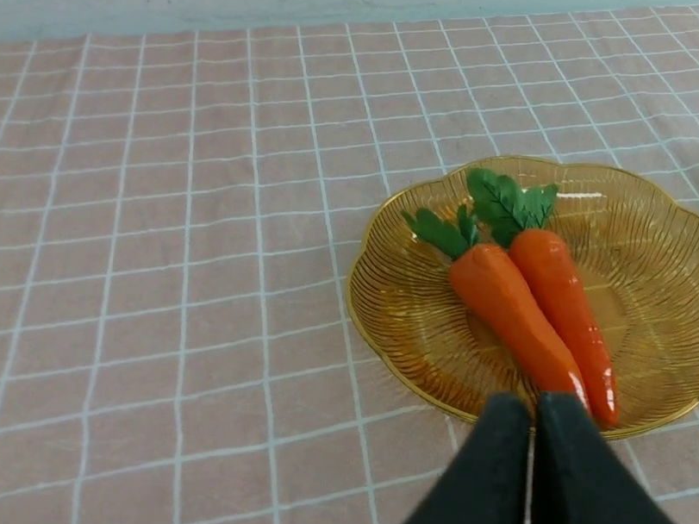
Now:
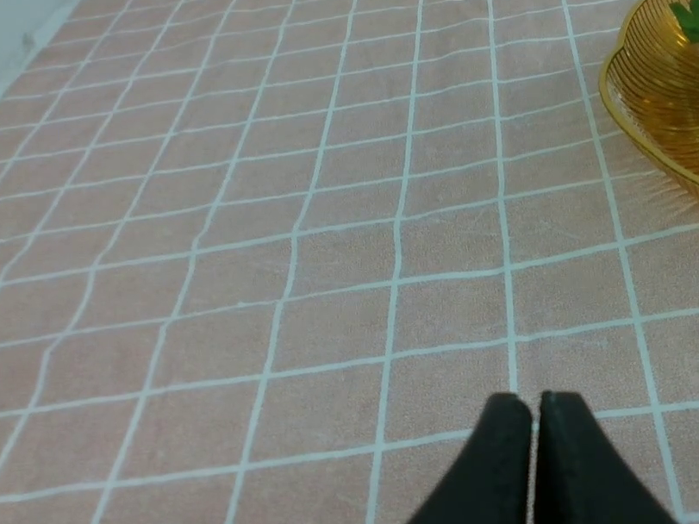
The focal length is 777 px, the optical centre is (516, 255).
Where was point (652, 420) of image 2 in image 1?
out of view
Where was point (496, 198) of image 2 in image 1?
[262, 379]
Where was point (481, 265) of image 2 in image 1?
[250, 440]
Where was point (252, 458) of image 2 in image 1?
out of view
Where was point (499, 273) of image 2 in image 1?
[265, 448]
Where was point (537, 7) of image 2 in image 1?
[297, 175]
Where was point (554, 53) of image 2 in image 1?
[312, 227]
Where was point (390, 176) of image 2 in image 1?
[168, 350]
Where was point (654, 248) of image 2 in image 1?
[384, 424]
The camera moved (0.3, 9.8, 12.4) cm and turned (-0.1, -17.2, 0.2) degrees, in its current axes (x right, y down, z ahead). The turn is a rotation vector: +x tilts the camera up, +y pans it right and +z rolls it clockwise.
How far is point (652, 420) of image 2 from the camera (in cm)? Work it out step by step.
Match in image 1: out of view, so can't triangulate
Depth by eye ≈ 25.9 cm
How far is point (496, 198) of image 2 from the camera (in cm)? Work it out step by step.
Match in image 1: (262, 379)
Lens distortion: small
Corrected for the turn = (262, 379) rotated by (0.1, 17.2, -0.2) degrees = (504, 372)
Shift in y = 372 - 198 = 174 px
Pixels from centre = 372 - 255 = 117 px
Depth = (focal length × move down - pixels from centre × move ahead) / shift = (777 × 9.8 - 117 × 12.4) / 174 = (7614.6 - 1450.8) / 174 = 6163.8 / 174 = 35.4 cm
